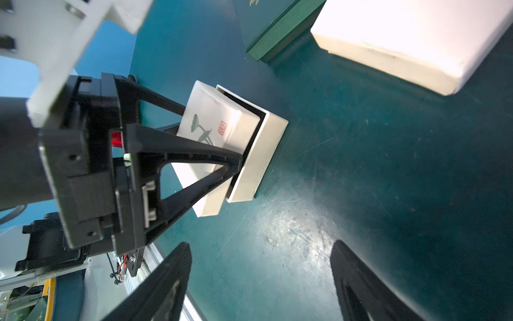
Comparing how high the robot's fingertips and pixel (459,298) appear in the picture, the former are higher.
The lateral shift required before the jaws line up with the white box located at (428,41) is 82 mm to the right.
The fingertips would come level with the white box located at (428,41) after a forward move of 37 mm.
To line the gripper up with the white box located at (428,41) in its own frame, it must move 95 mm up.
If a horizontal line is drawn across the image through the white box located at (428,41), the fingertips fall below it.
